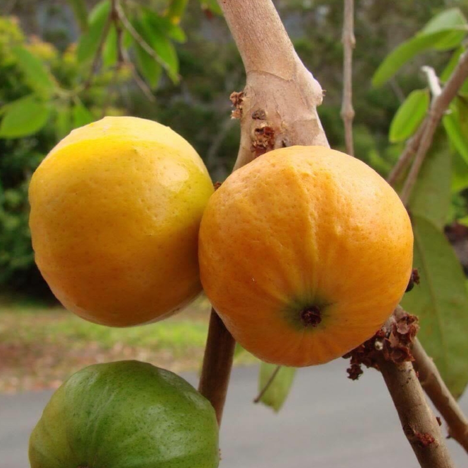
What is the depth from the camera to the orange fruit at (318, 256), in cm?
20.1
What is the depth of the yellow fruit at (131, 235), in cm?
21.6
